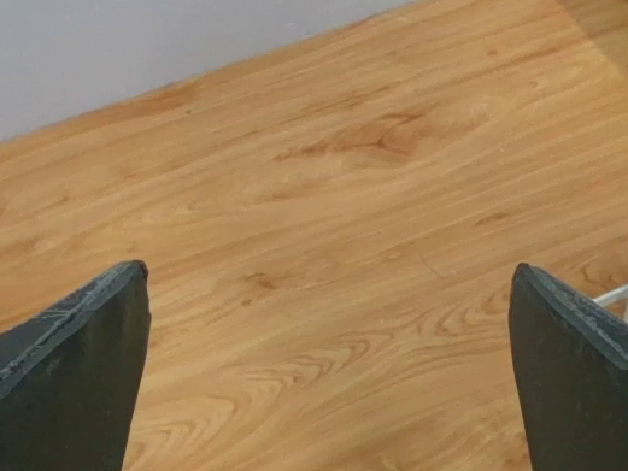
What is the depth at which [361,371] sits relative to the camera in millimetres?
552

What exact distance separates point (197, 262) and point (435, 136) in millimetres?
223

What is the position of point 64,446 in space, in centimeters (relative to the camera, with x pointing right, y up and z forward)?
(-3.2, -2.7, 10.4)

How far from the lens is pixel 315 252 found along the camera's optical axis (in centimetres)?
61.0

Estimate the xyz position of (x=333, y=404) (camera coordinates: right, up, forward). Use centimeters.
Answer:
(1.3, -11.4, 54.1)

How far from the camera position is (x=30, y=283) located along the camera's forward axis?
0.631 m

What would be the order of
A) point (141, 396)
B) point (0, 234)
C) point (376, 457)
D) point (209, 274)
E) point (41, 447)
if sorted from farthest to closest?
point (0, 234) → point (209, 274) → point (141, 396) → point (376, 457) → point (41, 447)

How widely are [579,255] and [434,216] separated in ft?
0.369

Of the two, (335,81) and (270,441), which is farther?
(335,81)

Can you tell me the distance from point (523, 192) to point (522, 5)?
0.221 m

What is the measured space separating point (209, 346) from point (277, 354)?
5.2cm

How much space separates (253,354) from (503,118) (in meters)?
0.289

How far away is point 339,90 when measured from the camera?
70.0cm

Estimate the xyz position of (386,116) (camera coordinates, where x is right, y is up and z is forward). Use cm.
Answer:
(6.3, 10.4, 67.6)

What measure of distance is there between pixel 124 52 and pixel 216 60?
87 mm

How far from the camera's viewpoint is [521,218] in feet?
1.971

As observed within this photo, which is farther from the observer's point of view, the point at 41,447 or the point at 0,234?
the point at 0,234

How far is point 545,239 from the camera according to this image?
0.589 m

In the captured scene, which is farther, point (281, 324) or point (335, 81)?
point (335, 81)

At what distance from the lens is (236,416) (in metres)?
0.546

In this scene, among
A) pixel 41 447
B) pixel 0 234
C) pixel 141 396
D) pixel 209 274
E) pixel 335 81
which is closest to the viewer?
pixel 41 447

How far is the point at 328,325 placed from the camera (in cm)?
57.4

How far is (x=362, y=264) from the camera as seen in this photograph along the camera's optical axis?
59.9 centimetres
